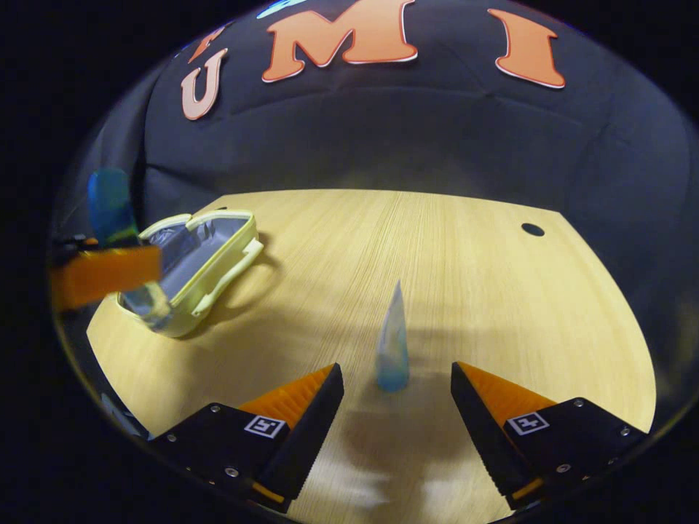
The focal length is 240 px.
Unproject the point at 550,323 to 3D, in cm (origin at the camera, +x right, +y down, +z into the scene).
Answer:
(25.1, 9.0, 20.8)

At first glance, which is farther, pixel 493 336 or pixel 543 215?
pixel 543 215

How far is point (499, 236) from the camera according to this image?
0.369 m

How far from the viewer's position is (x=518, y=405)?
0.069 metres

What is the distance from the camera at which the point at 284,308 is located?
0.306m

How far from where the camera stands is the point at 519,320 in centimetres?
22.6

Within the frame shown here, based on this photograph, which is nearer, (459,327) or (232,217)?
(459,327)

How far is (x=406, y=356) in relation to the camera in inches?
8.71

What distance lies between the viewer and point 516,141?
347mm

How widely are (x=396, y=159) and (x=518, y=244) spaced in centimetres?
34.3

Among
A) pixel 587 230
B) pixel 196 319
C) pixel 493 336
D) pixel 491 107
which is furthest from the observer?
pixel 587 230

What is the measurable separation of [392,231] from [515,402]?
377 millimetres

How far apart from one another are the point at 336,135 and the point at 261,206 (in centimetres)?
29.5

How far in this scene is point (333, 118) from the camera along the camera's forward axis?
44.2 cm

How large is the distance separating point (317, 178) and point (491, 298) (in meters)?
0.534

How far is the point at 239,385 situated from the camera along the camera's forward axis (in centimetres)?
21.5

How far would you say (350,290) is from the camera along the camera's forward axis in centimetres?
31.6

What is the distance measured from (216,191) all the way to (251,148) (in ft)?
0.890

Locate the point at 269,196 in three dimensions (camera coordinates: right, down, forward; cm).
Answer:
(-24.9, -22.0, 65.8)

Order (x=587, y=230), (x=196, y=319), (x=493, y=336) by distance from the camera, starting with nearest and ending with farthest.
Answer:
(x=493, y=336) < (x=196, y=319) < (x=587, y=230)

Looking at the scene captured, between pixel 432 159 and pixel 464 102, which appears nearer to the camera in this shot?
pixel 464 102

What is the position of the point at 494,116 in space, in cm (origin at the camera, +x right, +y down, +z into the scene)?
(27.7, -35.1, 32.3)

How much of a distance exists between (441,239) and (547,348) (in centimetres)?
26.9
